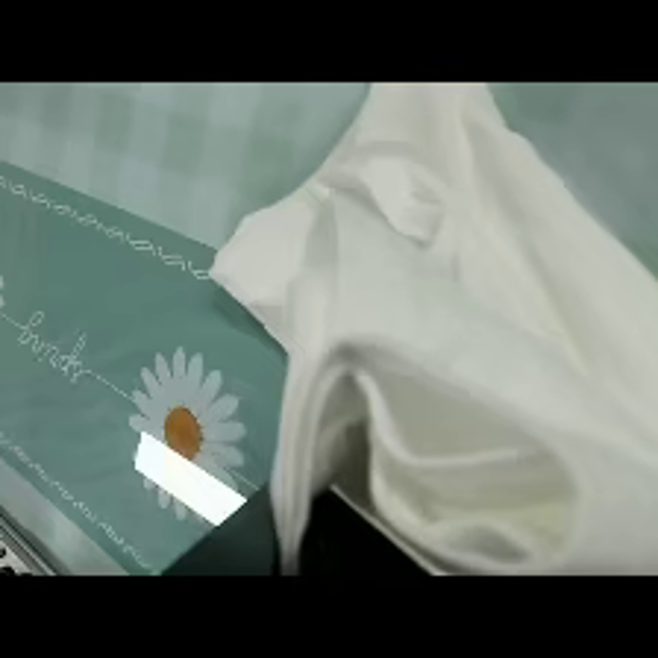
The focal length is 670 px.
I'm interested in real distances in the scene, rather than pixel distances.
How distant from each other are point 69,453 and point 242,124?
306 mm

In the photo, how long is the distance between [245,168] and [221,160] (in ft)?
0.078

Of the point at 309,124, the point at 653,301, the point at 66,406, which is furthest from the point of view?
the point at 66,406

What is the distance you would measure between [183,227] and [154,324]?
0.077m

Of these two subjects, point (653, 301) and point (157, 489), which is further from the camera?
point (157, 489)

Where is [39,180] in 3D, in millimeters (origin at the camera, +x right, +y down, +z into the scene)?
(-218, -164, 599)

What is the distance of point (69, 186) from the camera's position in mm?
575

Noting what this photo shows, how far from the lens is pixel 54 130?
1.916 feet

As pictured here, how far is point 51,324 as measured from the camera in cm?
59.1

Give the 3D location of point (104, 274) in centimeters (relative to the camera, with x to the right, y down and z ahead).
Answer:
(-14.8, -7.4, 54.8)

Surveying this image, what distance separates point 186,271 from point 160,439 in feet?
0.421

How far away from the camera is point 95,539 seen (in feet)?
1.757

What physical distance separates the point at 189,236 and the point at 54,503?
257 millimetres

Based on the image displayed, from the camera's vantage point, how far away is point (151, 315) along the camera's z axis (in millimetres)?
516

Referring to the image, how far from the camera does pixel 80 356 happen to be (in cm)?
56.3

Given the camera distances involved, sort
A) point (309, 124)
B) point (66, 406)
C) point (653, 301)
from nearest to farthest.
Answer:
point (653, 301)
point (309, 124)
point (66, 406)

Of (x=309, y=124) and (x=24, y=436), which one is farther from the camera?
(x=24, y=436)

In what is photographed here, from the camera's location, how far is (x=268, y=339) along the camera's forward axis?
44.4 cm

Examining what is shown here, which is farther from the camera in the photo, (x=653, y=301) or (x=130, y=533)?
(x=130, y=533)

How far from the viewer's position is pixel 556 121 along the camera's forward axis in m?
0.325

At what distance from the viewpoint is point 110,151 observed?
0.541 meters

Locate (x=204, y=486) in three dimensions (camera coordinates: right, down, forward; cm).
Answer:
(-5.9, 8.7, 48.7)

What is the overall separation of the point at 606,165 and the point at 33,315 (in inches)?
18.87
